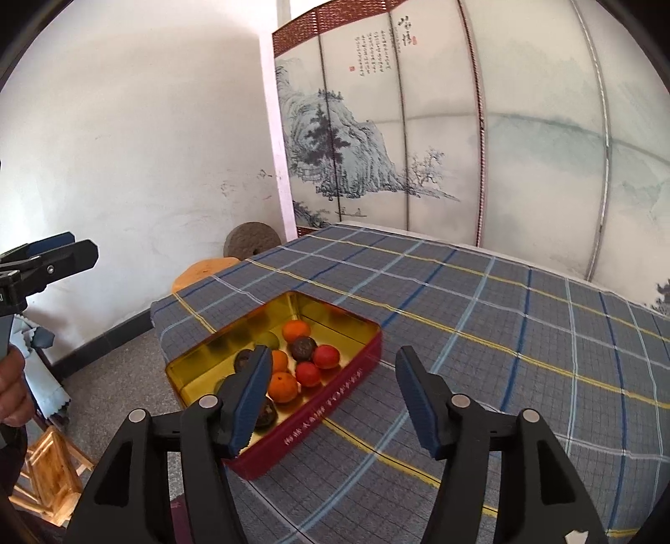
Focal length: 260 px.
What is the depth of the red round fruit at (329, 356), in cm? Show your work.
True size ≈ 3.5 cm
Endpoints: (312, 356), (340, 356)
Size in the image = 340 - 312 = 28 px
Depth = focal length * true size / size in the image = 260 * 3.5 / 28 = 32.5 cm
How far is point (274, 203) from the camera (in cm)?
193.6
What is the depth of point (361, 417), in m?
0.250
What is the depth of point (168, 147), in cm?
121.4
